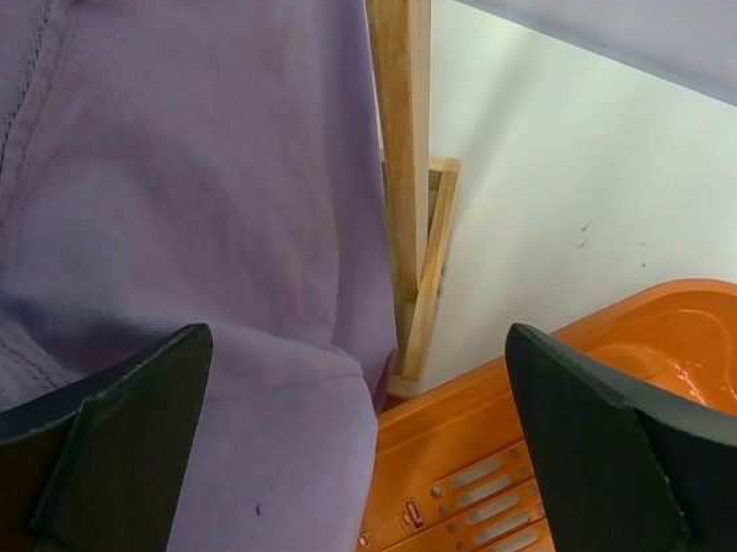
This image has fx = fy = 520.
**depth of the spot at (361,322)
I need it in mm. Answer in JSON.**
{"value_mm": 418}

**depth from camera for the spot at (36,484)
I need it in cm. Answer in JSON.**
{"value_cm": 7.1}

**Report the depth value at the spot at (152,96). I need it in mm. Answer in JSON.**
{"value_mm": 145}

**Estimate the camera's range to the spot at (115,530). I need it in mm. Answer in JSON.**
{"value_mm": 93}

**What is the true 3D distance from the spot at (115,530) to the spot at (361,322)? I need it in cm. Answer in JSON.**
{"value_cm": 32.8}

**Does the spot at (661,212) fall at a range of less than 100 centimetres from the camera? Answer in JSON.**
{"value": true}

